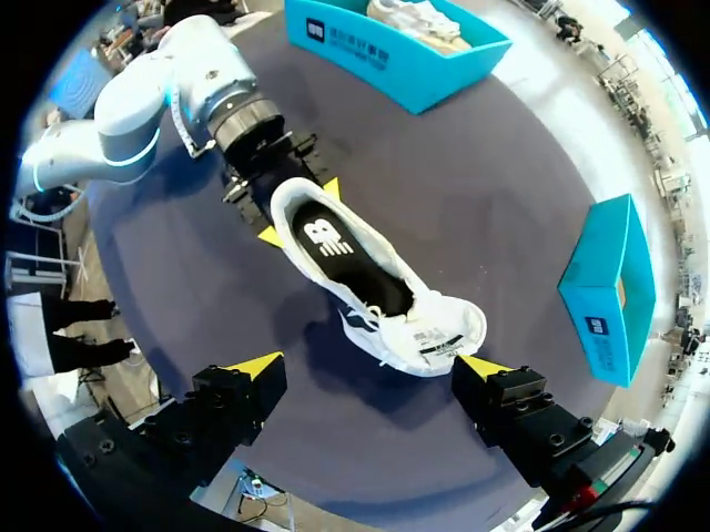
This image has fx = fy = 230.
what is distance of point (439,130) to the camera
[inches] Round it. Reply in plain English.
About 13 inches.
What is the distance between the camera and point (196,345) (inches)? Round it. Reply in plain English.
Roughly 11 inches.
How far is it from point (525,396) over to point (196,345) (inches)? Round it. Reply in plain English.
They're about 15 inches apart.
I want to know how far point (282,337) is from the camera. [inches] Round it. Reply in plain English.
Point (282,337) sits about 11 inches away.
depth of point (499,96)
[inches] Round it. Reply in plain English.
Approximately 14 inches.
Tell me if point (525,396) is beyond 2 inches from the camera. (Y/N)
Y
Point (345,411) — depth (inches)? Round it. Reply in plain English.
Approximately 12 inches.
